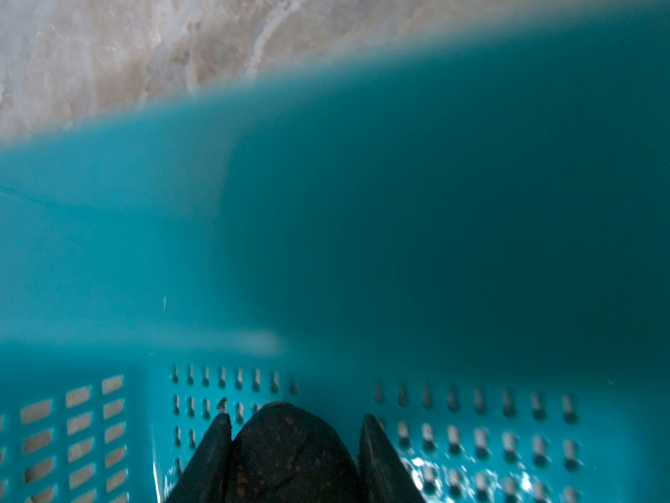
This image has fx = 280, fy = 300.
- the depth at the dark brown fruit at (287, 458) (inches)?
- approximately 2.8 inches
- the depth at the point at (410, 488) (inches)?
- approximately 2.5 inches
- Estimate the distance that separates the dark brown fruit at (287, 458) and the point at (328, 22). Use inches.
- approximately 5.8 inches
